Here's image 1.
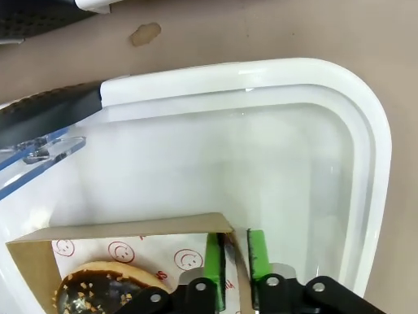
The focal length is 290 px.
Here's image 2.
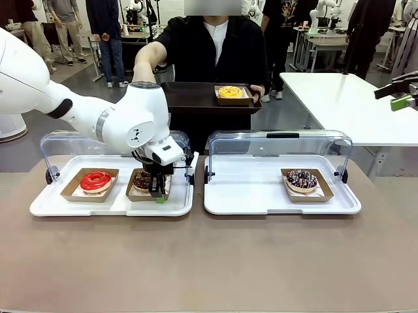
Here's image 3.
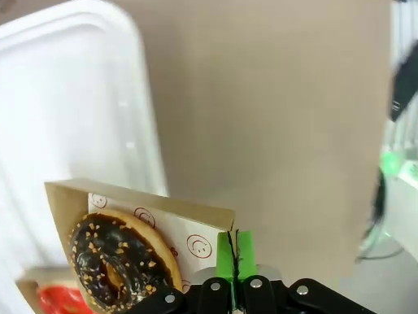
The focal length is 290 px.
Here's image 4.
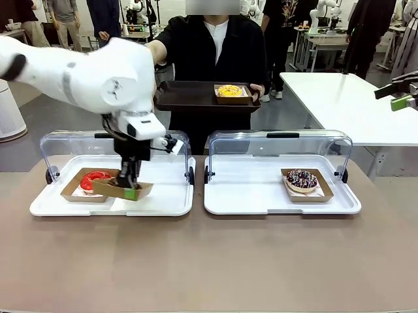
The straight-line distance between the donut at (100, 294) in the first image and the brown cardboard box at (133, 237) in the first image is 4.0 cm.
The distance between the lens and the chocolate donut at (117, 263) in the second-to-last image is 15.5 cm.
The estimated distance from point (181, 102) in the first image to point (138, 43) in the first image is 4.4 cm.
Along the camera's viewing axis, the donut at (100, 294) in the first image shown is 15.0 cm out.
